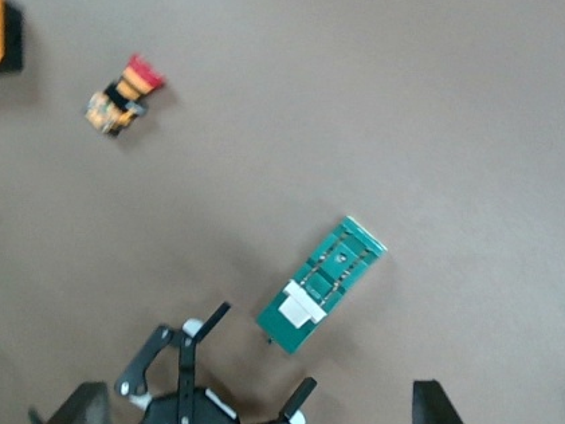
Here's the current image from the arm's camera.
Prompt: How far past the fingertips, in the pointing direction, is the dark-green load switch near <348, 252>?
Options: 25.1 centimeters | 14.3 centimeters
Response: 25.1 centimeters

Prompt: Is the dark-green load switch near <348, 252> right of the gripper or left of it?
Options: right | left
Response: right

